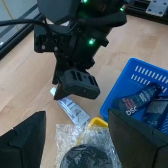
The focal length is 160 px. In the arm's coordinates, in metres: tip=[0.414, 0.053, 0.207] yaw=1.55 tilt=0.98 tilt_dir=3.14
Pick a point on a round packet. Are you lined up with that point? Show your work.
Round packet: at (82, 156)
Where the gripper would land if lowered straight down: (71, 157)
Offset right in the image ~ 0.015 m
Offset up in the image ~ 0.001 m
Image right, in the arm's axes = (cos(yaw), sin(yaw)) = (cos(1.55), sin(1.55)) = (0.021, 1.000)
Image up, in the arm's axes = (-sin(yaw), cos(yaw)) = (-1.000, 0.021)
Move = offset right * image right + offset up * image up = 0.015 * (0.021, 1.000) + 0.001 * (-1.000, 0.021) = (-0.001, 0.015) m
Goal = tip + move = (0.414, 0.053) + (-0.001, 0.015) = (0.413, 0.068) m
Length of the move = sqrt((-0.001)**2 + 0.015**2) = 0.015 m
Lined up (within 0.02 m)? 0.015 < 0.02, so yes
